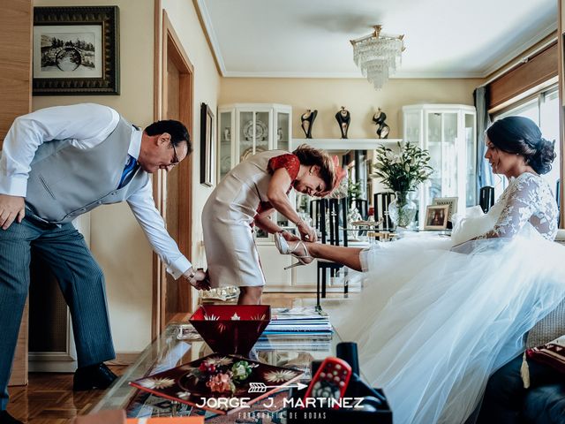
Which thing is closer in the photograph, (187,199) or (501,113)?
(187,199)

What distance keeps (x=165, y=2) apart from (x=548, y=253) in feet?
7.95

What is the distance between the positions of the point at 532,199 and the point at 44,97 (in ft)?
8.08

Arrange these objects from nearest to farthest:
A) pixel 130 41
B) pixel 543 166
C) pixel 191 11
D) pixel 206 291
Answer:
pixel 543 166
pixel 130 41
pixel 191 11
pixel 206 291

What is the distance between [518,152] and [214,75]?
4214mm

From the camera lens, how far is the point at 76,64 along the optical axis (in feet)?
8.55

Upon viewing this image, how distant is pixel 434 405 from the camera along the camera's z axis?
4.61 ft

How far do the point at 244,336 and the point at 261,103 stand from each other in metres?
5.00

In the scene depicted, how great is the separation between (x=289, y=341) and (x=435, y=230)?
245cm

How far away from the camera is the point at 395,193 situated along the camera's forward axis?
3.71 metres

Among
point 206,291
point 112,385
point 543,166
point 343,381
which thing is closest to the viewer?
point 343,381

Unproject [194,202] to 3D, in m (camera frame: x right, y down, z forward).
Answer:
(-0.77, -0.08, 4.21)

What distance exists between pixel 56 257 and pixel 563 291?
197 cm

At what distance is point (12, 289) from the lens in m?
1.80

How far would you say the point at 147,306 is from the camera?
2.70m

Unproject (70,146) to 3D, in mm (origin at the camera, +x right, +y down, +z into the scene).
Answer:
(-822, -254, 1863)

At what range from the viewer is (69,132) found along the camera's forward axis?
1.79m

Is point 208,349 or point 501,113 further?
point 501,113

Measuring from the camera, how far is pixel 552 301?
153 cm

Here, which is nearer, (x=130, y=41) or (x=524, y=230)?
(x=524, y=230)

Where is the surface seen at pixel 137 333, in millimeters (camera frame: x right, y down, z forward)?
(-812, 678, 2691)

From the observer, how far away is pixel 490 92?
19.5 feet

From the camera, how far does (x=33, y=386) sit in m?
2.26
